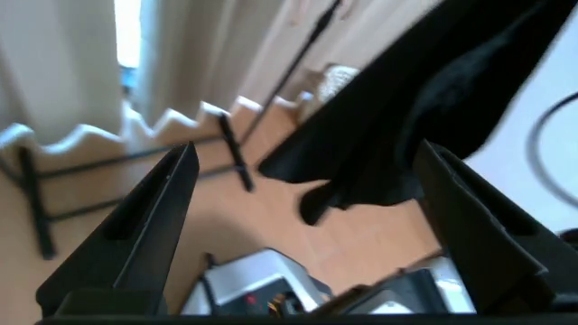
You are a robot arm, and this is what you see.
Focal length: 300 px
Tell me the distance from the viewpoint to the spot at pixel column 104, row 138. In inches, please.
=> 46.0 inches
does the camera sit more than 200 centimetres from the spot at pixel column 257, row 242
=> no
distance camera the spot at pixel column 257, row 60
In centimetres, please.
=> 110.9 centimetres
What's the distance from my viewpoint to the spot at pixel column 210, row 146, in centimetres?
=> 135.2 centimetres
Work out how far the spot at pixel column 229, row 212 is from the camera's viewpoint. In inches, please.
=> 50.2 inches
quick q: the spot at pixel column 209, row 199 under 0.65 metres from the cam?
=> no
